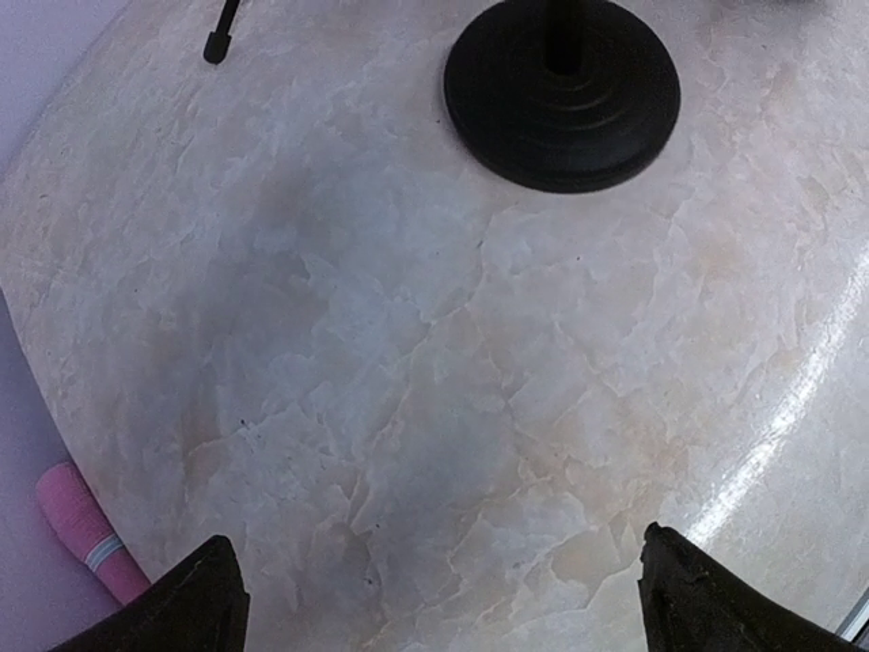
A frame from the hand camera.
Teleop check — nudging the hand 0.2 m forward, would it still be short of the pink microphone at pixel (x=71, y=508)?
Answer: no
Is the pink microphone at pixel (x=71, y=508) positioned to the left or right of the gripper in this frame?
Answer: left
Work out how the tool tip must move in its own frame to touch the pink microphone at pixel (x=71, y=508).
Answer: left by 0.226 m, down by 0.111 m, forward by 0.089 m
